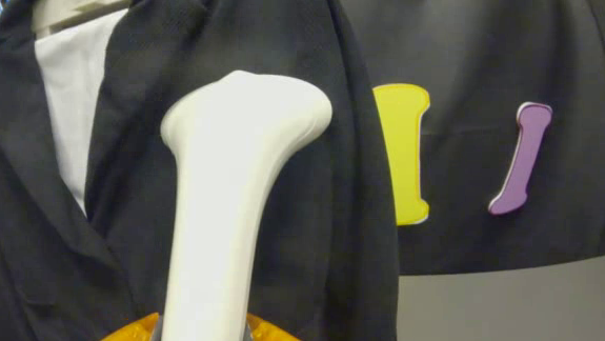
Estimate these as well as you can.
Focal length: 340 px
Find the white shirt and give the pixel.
(75, 83)

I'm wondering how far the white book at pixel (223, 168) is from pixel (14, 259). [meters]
Not found.

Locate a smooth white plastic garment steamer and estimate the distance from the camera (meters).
(221, 241), 0.121 m

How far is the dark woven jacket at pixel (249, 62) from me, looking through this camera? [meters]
0.227 m.

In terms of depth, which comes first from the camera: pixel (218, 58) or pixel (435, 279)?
Pixel (218, 58).

